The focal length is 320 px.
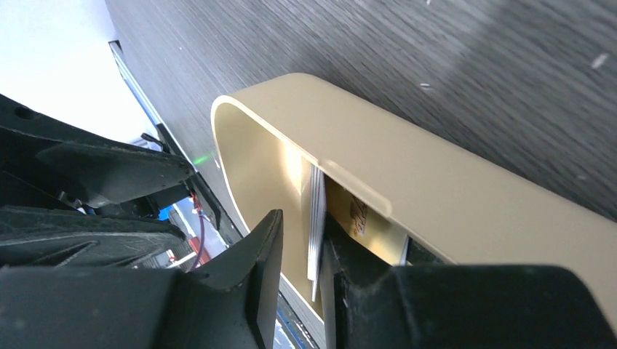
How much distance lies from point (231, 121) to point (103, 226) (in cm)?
7.1

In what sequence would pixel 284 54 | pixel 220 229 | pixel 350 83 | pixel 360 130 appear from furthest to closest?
pixel 220 229 → pixel 284 54 → pixel 350 83 → pixel 360 130

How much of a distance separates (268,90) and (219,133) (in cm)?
4.1

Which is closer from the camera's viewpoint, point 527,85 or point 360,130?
point 527,85

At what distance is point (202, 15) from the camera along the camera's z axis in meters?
0.21

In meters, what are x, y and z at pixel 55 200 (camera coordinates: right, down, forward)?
(-0.141, 0.012, 0.176)

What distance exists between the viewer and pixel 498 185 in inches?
3.21

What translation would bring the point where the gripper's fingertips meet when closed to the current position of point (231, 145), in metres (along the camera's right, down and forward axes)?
(-0.035, -0.035, 0.014)

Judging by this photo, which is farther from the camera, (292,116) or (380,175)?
(292,116)

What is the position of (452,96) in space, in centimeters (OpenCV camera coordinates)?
(4.4, -2.5, 9.4)

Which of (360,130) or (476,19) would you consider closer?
(476,19)

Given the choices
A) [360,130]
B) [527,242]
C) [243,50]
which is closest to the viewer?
[527,242]

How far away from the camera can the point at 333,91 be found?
0.12 metres

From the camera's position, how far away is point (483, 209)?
0.08m

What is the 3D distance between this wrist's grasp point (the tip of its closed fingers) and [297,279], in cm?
4.1

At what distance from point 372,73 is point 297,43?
1.78 inches

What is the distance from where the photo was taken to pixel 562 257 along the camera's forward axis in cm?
6.6

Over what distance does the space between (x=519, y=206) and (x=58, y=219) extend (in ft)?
0.53

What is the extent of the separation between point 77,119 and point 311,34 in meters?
0.72

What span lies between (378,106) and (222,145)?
0.266 ft

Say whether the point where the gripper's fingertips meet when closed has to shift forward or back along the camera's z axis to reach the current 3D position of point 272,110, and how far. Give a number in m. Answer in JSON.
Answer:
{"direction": "back", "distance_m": 0.038}

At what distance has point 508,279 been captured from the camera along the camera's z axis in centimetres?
3.3

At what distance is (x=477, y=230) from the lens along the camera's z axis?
0.233 feet

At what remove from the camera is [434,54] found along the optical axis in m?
0.09

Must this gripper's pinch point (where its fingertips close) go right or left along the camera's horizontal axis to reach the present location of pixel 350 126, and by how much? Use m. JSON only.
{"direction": "right", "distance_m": 0.018}

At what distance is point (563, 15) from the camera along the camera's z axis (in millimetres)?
66

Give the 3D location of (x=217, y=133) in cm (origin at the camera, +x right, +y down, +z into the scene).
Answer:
(-4.2, -2.2, 15.2)
